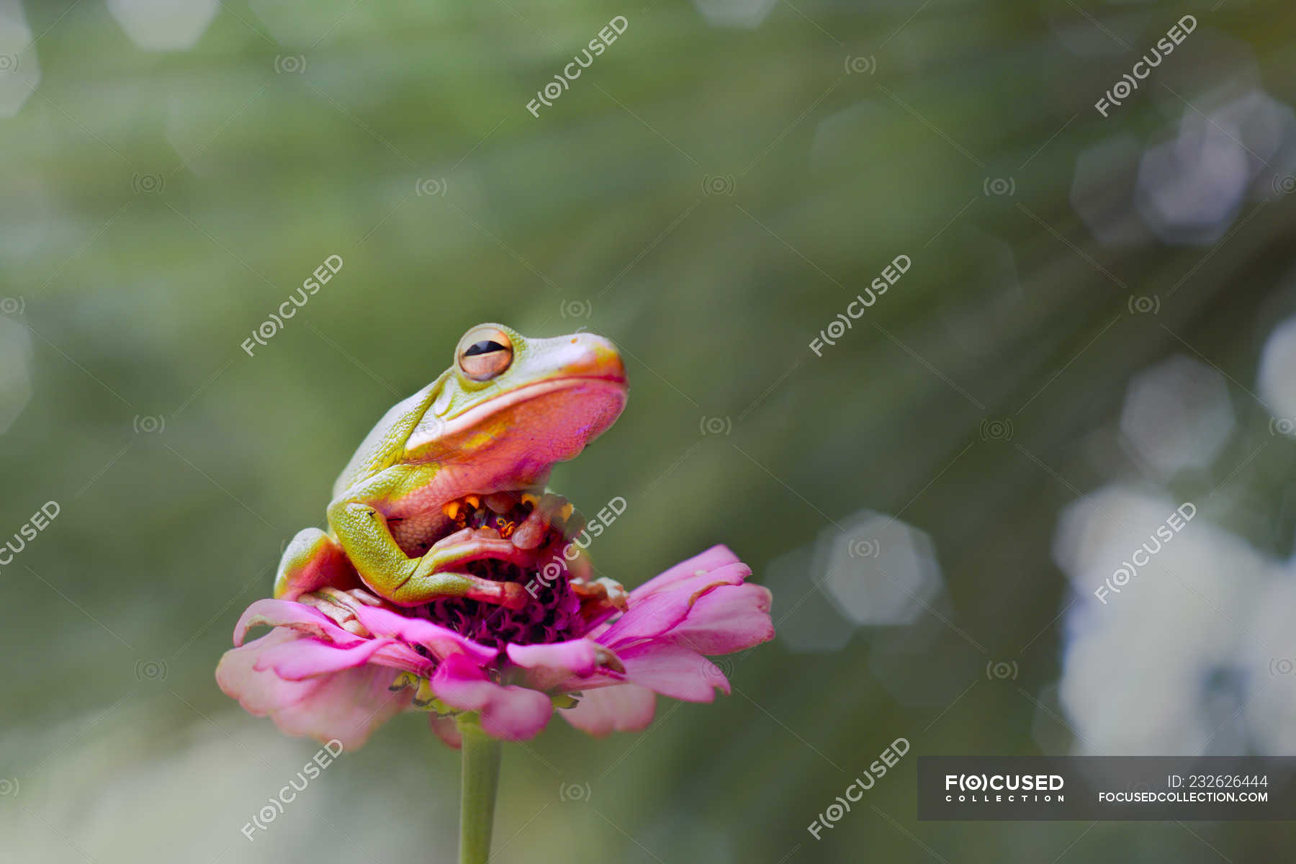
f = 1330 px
The longest side of the pink zinnia flower is approximately 6.1 centimeters.
The longest side of the tree frog is approximately 4.6 centimeters.
The real width of the tree frog is roughly 2.3 centimeters.
Width-wise, the dark flower center comes in at 1.9 centimeters.
